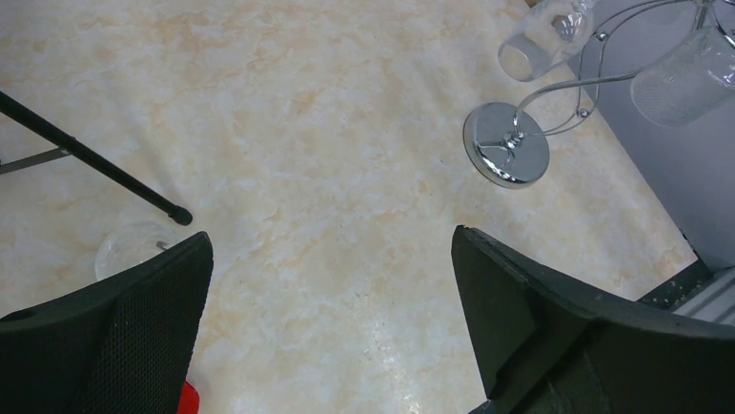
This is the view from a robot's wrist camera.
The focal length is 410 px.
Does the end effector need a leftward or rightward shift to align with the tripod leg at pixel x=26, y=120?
left
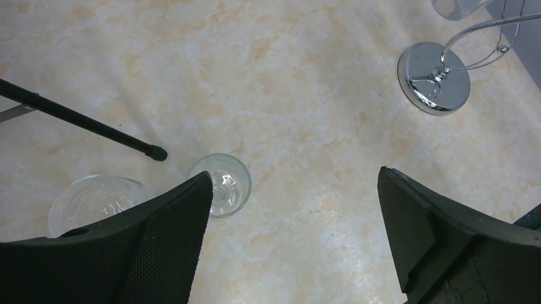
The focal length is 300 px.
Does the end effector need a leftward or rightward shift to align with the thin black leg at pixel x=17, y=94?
left
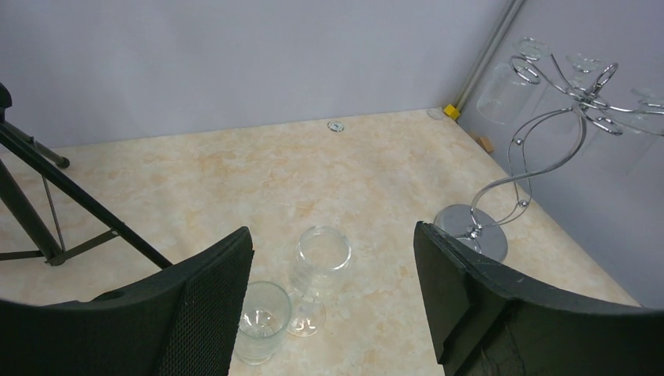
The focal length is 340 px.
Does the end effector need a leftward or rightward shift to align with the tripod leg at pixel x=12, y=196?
left
